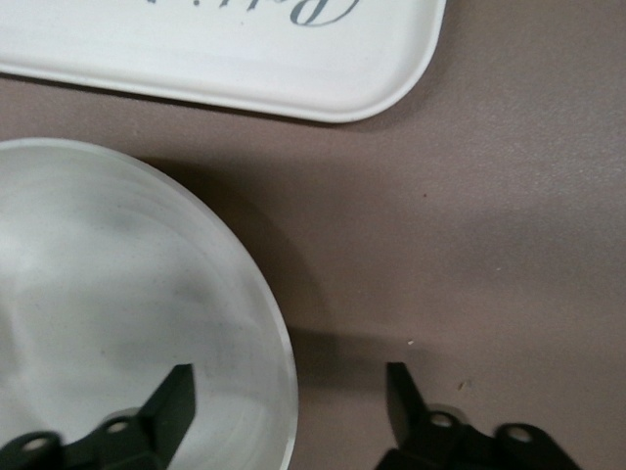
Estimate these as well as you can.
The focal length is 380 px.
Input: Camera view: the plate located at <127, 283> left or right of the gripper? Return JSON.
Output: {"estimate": "left"}
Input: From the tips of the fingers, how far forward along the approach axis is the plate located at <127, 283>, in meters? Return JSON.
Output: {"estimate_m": 0.017}
